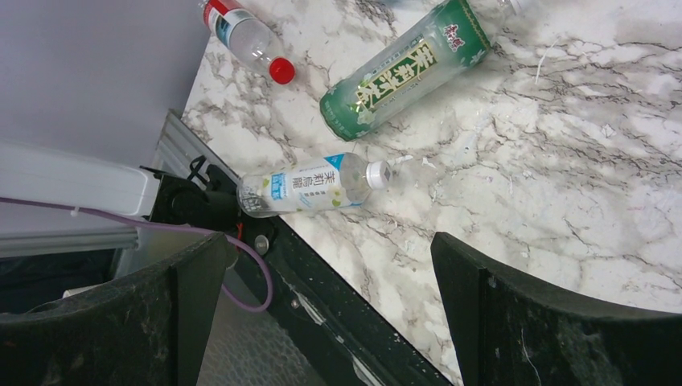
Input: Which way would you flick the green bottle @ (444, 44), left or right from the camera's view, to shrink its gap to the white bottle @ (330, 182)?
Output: left
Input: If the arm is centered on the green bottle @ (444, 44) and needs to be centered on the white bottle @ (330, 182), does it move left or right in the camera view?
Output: left
